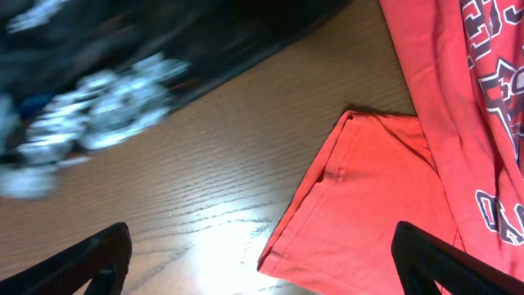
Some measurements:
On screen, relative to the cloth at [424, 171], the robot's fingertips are lower.
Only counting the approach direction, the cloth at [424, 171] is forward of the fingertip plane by 5.7 inches.
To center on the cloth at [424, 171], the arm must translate right.
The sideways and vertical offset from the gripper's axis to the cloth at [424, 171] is 6.1 inches right and 2.1 inches down.
